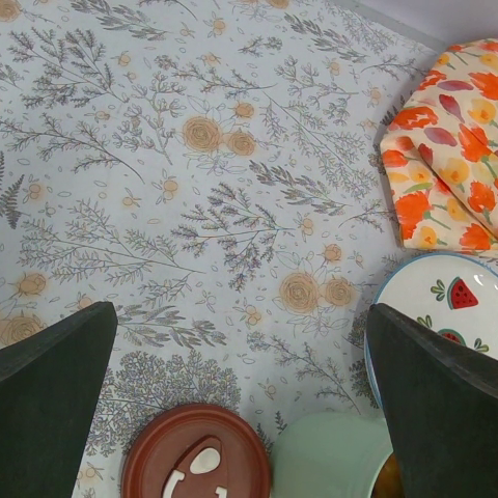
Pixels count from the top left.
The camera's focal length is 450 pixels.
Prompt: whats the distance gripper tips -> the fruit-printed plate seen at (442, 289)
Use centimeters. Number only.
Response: 37.0

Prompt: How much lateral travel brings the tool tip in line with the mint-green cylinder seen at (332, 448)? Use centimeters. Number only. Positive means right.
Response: +5.8

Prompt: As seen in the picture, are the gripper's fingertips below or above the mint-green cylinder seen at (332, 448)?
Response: above

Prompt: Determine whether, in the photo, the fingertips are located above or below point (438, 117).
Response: below

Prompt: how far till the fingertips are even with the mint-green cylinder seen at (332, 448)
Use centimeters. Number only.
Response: 0.9

